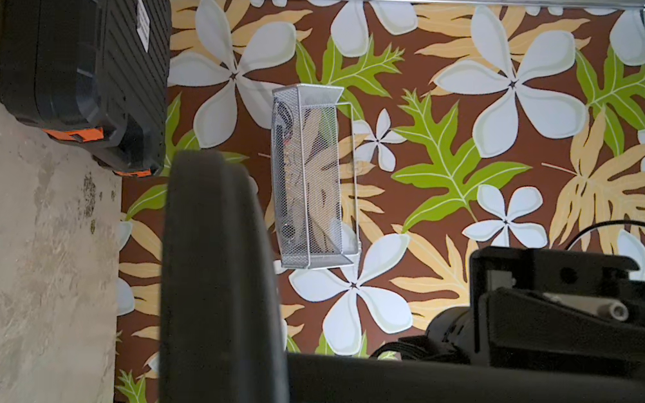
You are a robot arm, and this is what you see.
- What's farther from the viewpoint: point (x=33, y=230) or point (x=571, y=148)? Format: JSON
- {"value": "point (x=571, y=148)"}
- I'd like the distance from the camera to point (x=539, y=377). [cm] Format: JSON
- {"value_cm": 13.4}
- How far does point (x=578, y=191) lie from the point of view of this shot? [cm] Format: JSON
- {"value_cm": 87.8}
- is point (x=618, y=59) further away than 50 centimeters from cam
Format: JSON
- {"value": true}
